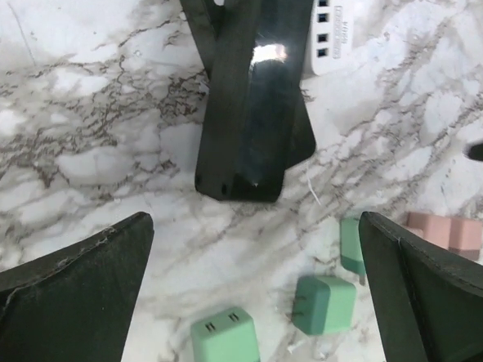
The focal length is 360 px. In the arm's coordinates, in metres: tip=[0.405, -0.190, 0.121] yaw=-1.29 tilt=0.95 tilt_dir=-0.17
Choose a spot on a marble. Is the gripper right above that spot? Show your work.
Marble: pixel (65, 79)
Going straight down, the gripper lands at: (182, 197)
Offset right in the picture ~ -0.067 m
Offset up in the picture ~ 0.070 m
Picture right, in the arm's axes = (cos(yaw), sin(yaw)) = (cos(-1.29), sin(-1.29)) = (0.277, -0.961)
Picture up, in the arm's axes = (-sin(yaw), cos(yaw)) = (0.961, 0.277)
Move = offset right * picture right + offset up * picture up = -0.067 * (0.277, -0.961) + 0.070 * (0.961, 0.277) = (0.049, 0.084) m
Goal = tip + move = (0.405, -0.190) + (0.049, 0.084) = (0.454, -0.106) m
Length of the move = sqrt(0.049**2 + 0.084**2) = 0.097 m
Lined up (within 0.02 m)? 0.097 >= 0.02, so no
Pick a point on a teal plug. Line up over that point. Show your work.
Teal plug: pixel (224, 335)
Going straight down, the gripper lands at: (182, 197)
Offset right in the picture ~ 0.020 m
Offset up in the picture ~ -0.092 m
Picture right, in the arm's axes = (cos(yaw), sin(yaw)) = (cos(-1.29), sin(-1.29)) = (0.277, -0.961)
Picture up, in the arm's axes = (-sin(yaw), cos(yaw)) = (0.961, 0.277)
Move = offset right * picture right + offset up * picture up = 0.020 * (0.277, -0.961) + (-0.092) * (0.961, 0.277) = (-0.083, -0.045) m
Goal = tip + move = (0.405, -0.190) + (-0.083, -0.045) = (0.322, -0.235) m
Length of the move = sqrt((-0.083)**2 + (-0.045)**2) = 0.094 m
Lined up before the move (within 0.02 m)? 0.094 >= 0.02, so no
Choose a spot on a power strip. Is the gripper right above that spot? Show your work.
Power strip: pixel (330, 38)
Going straight down, the gripper lands at: (182, 197)
Offset right in the picture ~ 0.089 m
Offset up in the picture ~ 0.107 m
Picture right, in the arm's axes = (cos(yaw), sin(yaw)) = (cos(-1.29), sin(-1.29)) = (0.277, -0.961)
Picture up, in the arm's axes = (-sin(yaw), cos(yaw)) = (0.961, 0.277)
Move = offset right * picture right + offset up * picture up = 0.089 * (0.277, -0.961) + 0.107 * (0.961, 0.277) = (0.127, -0.056) m
Goal = tip + move = (0.405, -0.190) + (0.127, -0.056) = (0.532, -0.246) m
Length of the move = sqrt(0.127**2 + (-0.056)**2) = 0.139 m
Lined up (within 0.02 m)? 0.139 >= 0.02, so no
